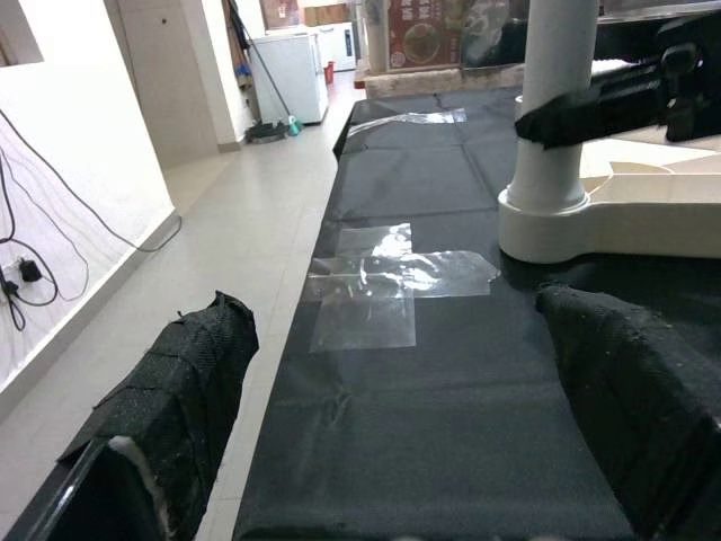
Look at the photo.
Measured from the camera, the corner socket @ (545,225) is 29 centimeters away.
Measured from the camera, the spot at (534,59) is 26 centimeters away.
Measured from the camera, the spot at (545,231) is 29 centimeters away.
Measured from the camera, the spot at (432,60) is 120 centimeters away.
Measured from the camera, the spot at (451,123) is 62 centimeters away.
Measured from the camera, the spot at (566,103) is 25 centimeters away.
